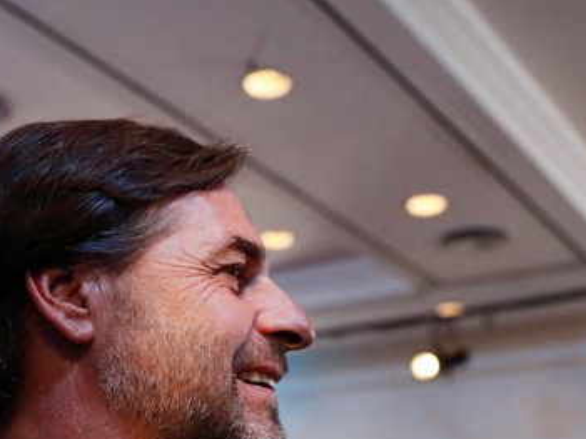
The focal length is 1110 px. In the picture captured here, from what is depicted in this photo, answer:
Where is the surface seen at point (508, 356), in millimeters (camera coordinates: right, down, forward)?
(1488, 953, 7717)

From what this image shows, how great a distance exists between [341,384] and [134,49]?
4818 millimetres

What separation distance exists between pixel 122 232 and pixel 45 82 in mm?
3552

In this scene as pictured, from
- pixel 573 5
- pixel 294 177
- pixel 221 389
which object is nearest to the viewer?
pixel 221 389

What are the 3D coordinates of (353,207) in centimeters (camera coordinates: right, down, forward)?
(29, -5, 541)

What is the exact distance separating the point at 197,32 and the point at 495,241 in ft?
8.39

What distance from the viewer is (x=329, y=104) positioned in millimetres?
4330

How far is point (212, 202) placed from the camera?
1.10m

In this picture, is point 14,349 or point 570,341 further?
point 570,341

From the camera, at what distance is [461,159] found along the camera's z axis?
4.78 m

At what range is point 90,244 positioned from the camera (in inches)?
39.9

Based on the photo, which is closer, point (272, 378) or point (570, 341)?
point (272, 378)

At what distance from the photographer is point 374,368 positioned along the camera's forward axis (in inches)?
320

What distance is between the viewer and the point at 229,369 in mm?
991

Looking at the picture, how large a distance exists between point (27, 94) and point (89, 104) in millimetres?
252

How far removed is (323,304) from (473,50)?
10.2 ft

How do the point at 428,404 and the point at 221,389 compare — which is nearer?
the point at 221,389

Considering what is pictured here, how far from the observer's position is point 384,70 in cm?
403

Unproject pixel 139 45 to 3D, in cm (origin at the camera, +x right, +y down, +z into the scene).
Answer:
(-54, -60, 390)

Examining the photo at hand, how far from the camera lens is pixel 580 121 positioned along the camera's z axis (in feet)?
16.5

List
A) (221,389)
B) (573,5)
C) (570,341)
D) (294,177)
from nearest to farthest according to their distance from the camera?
(221,389), (573,5), (294,177), (570,341)

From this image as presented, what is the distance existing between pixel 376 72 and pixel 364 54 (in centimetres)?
15

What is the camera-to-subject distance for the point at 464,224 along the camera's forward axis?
18.4ft
